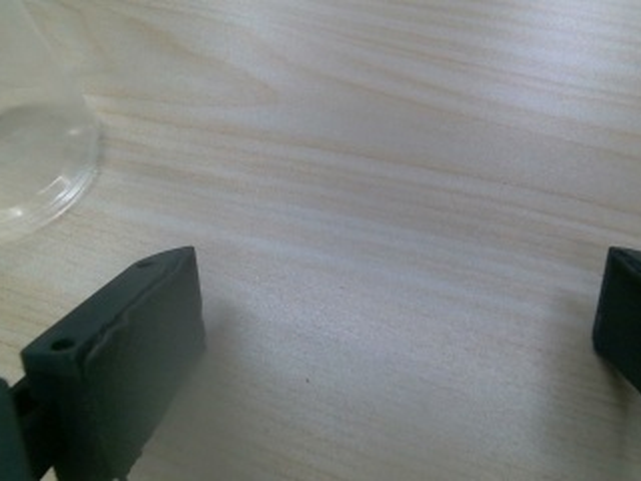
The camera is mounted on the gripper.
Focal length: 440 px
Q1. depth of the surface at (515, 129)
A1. ~0.126 metres.

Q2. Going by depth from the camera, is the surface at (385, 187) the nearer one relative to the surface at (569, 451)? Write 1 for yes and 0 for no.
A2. 0

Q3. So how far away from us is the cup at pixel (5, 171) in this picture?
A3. ~0.133 metres.

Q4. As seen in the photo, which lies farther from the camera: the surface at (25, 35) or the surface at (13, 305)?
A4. The surface at (25, 35).

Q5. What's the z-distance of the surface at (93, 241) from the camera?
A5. ~0.121 metres.

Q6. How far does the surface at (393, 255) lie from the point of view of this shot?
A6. ~0.111 metres.

